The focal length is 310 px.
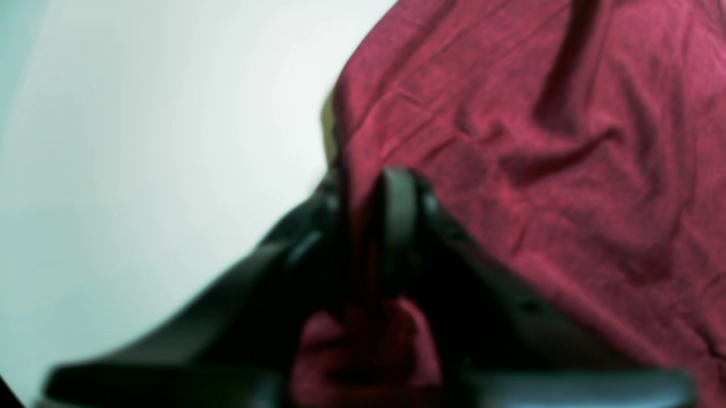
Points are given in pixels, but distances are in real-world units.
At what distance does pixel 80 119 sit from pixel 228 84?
0.185ft

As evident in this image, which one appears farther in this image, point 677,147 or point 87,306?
point 677,147

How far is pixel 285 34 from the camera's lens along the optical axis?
0.445ft

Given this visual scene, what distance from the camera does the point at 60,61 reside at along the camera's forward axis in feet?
0.399

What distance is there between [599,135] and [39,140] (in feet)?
0.749

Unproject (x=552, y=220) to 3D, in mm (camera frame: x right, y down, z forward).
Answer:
(77, 6, 129)

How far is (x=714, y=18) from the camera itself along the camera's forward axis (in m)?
0.163

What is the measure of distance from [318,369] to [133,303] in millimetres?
66

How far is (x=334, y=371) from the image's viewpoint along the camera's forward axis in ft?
0.353

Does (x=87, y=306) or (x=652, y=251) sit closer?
(x=87, y=306)

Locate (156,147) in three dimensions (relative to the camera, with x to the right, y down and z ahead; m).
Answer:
(-0.081, -0.023, 0.117)

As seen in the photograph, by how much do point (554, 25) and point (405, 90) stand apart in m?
0.086

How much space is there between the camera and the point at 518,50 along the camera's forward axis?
5.65 inches

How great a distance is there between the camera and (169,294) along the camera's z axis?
105mm

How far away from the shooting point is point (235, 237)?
11.2 cm

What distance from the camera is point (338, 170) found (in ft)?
0.388

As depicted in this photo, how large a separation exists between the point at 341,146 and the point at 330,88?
0.028 m

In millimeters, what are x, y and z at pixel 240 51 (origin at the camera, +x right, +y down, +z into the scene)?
(-55, -67, 131)

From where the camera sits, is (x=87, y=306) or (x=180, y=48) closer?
(x=87, y=306)

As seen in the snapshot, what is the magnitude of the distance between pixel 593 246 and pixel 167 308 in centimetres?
16.6

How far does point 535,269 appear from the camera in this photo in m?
0.123
